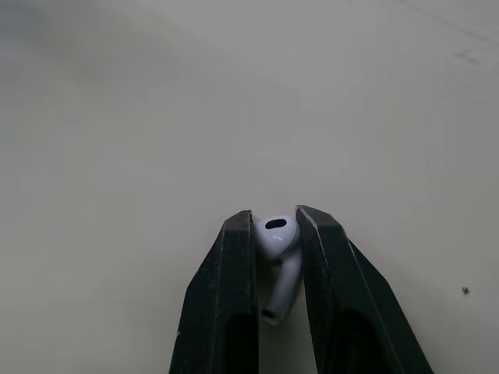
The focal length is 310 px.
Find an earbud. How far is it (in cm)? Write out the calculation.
Pixel: (277, 233)
Endpoints: (276, 215), (284, 318)
Size in pixels = sqrt((284 - 276)^2 + (318 - 215)^2) = 103 px
Actual size ≈ 2.9 cm
Depth = focal length * actual size / size in pixels = 310 * 2.9 / 103 = 8.7 cm
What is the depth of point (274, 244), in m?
0.087
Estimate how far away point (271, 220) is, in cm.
9.2
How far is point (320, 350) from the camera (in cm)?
6.8
